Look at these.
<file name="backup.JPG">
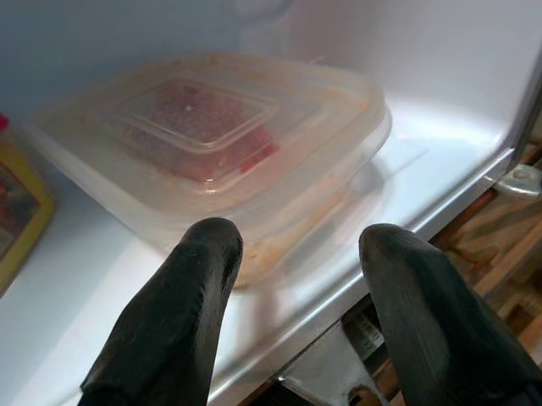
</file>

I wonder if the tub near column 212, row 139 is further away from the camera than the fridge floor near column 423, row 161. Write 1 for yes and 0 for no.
0

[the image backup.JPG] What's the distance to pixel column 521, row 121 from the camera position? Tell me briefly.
The camera is 20.4 cm from pixel column 521, row 121.

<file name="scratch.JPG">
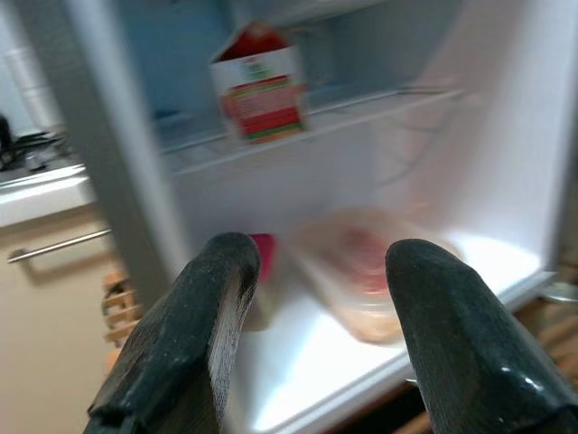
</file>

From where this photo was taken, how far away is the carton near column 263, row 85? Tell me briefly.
29.0 cm.

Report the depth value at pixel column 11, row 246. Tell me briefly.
Estimated at 52.0 cm.

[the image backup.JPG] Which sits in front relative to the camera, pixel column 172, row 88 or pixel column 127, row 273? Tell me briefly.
Pixel column 127, row 273, by the look of it.

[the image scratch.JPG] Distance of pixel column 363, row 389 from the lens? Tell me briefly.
It's 30.9 cm away.

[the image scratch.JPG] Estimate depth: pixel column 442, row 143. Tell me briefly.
About 41.8 cm from the camera.

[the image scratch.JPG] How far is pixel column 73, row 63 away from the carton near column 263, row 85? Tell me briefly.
Roughly 14.7 cm.

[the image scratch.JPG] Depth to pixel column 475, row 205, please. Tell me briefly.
Somewhere near 40.8 cm.

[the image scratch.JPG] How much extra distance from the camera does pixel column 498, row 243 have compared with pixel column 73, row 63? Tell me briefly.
That's about 22.9 cm.

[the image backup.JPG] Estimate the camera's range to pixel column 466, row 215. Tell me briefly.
24.1 cm, roughly.

